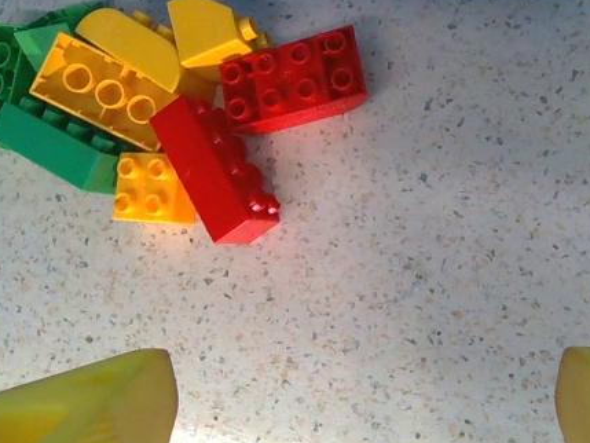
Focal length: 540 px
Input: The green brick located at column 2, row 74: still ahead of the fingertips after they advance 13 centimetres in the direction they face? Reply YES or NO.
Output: YES
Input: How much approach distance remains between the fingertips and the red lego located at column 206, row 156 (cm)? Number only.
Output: 13.5
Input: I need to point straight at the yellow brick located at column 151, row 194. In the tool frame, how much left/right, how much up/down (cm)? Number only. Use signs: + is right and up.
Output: -9.4, -4.2
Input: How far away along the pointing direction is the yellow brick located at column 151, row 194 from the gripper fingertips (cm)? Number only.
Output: 14.4
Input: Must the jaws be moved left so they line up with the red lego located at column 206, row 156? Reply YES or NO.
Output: YES
